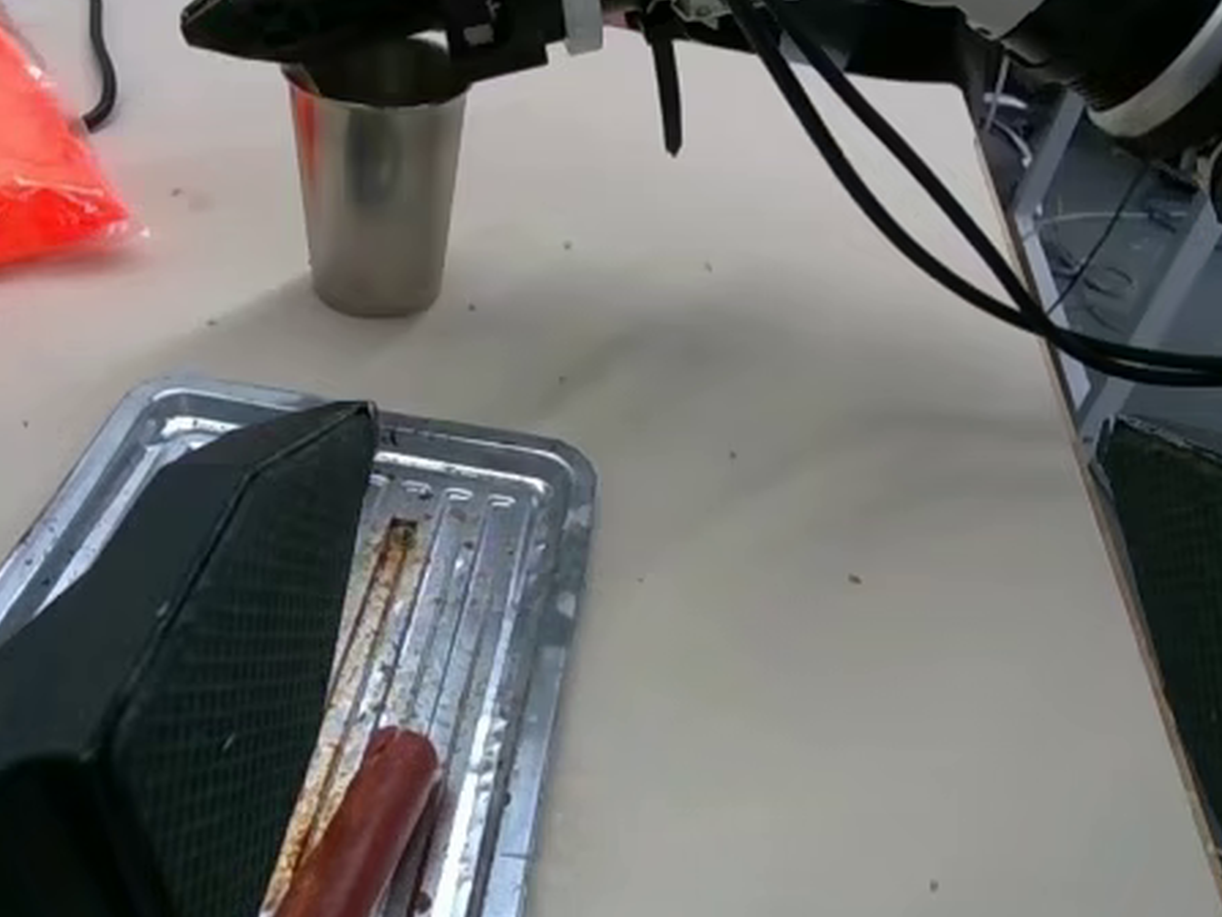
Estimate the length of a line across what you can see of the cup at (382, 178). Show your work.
Physical size ~ 4.9 cm
Edges: (303, 188), (455, 170)
Size in the image = sqrt((455 - 303)**2 + (188 - 170)**2) = 153 px
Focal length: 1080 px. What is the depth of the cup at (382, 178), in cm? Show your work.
Depth = focal length * physical size / size in the image = 1080 * 4.9 / 153 = 34.6 cm
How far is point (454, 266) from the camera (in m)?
0.408
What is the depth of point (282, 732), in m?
0.077
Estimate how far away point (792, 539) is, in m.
0.313
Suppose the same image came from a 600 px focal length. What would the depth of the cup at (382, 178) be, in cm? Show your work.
Depth = focal length * physical size / size in the image = 600 * 4.9 / 153 = 19.2 cm
